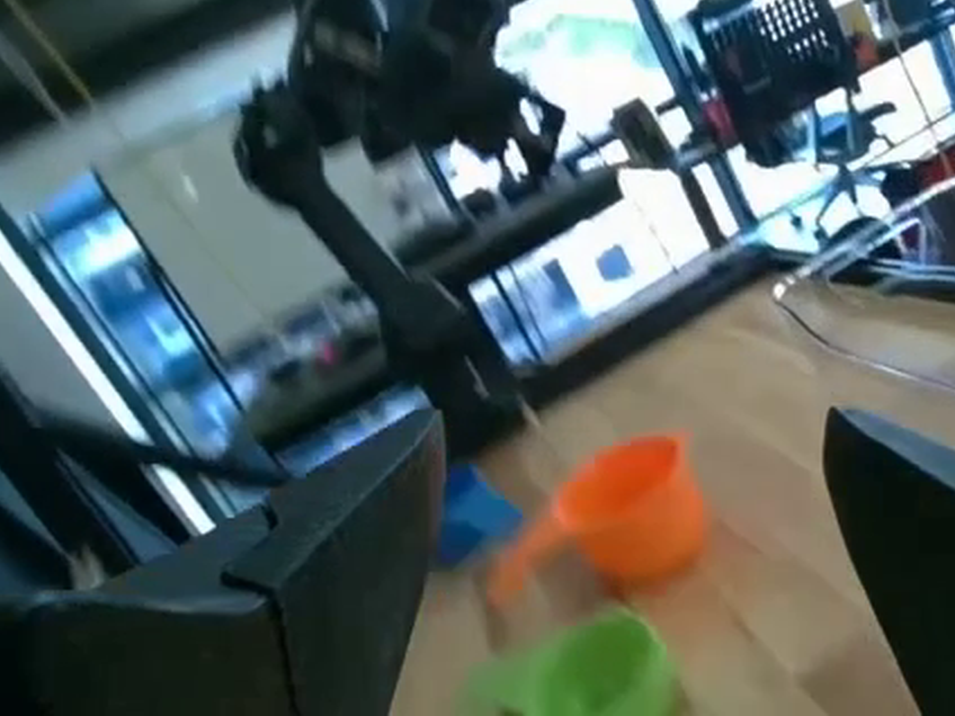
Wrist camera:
fingertips → the green cup at (595, 672) (centimetres) ... 30
TCP to the orange cup at (636, 534) along tool axis (centimetres) ... 25
